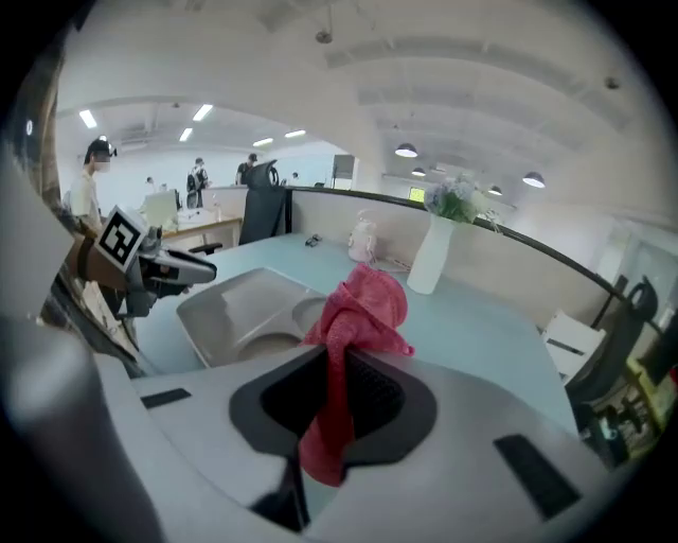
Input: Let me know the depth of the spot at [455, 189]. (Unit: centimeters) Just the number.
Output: 29.8
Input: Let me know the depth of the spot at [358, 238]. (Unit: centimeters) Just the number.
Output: 56.6
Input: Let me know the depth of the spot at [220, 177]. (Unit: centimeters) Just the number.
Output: 396.0
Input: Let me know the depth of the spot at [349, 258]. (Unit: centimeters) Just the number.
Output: 63.9
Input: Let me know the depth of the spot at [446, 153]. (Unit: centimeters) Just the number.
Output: 373.0
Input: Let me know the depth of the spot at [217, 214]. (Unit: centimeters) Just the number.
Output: 109.6
